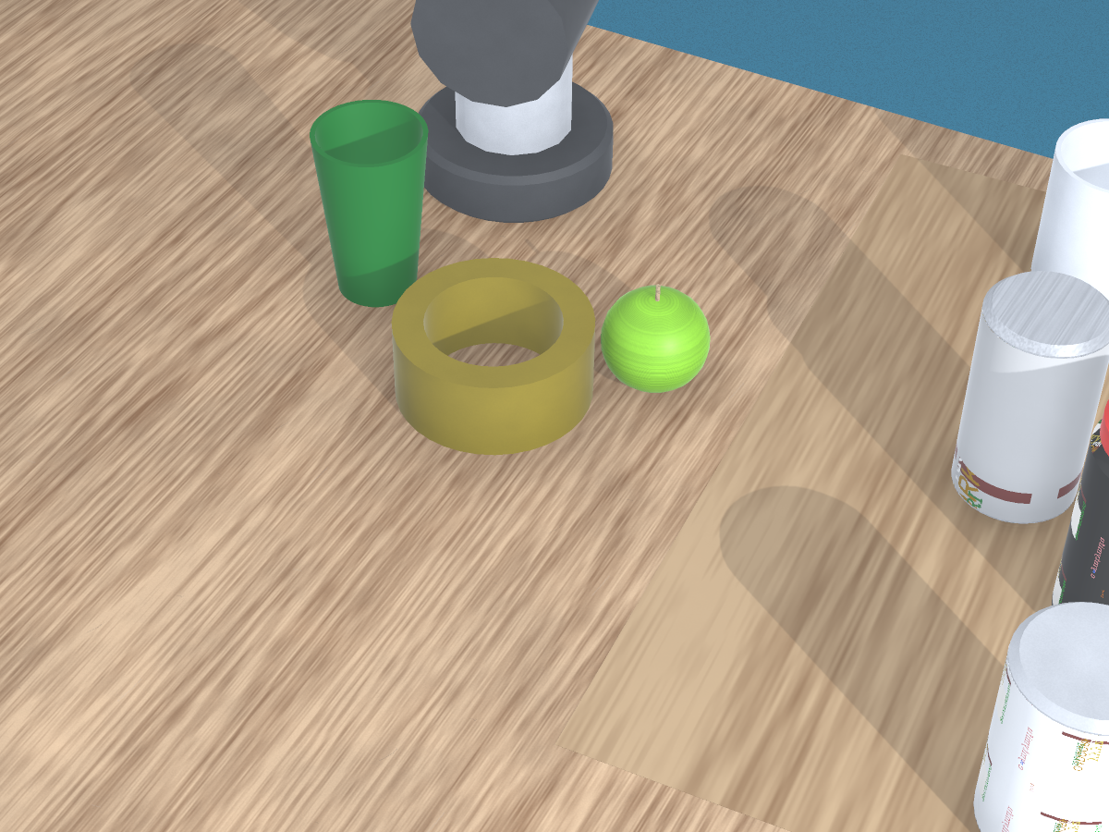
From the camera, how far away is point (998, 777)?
92.2 centimetres

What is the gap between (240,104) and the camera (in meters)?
1.385

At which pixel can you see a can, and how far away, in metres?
[1031, 396], 1.042 metres

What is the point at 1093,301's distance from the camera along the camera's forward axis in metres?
1.048

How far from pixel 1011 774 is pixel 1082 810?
0.033 m

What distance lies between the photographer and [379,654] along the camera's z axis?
103.4 cm

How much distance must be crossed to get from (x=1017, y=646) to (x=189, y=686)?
0.392 m

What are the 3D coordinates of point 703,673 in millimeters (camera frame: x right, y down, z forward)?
(72, 125, 1027)

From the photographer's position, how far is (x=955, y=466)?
3.660ft

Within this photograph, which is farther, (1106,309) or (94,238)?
(94,238)

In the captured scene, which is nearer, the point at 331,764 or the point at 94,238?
the point at 331,764

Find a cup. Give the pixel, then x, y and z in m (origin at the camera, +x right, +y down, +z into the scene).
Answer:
(371, 195), at (-0.101, -0.122, 1.168)

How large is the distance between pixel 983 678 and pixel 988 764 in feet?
0.325

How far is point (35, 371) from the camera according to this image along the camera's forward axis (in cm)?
118.7

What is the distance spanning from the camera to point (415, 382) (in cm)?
112.9

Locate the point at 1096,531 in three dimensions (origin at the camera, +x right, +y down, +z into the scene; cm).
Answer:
(25.3, 5.4, 98.8)

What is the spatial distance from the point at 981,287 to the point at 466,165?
315 mm

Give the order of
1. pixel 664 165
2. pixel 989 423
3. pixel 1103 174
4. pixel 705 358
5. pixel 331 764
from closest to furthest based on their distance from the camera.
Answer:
pixel 331 764
pixel 989 423
pixel 705 358
pixel 1103 174
pixel 664 165

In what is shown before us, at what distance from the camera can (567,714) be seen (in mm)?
1008
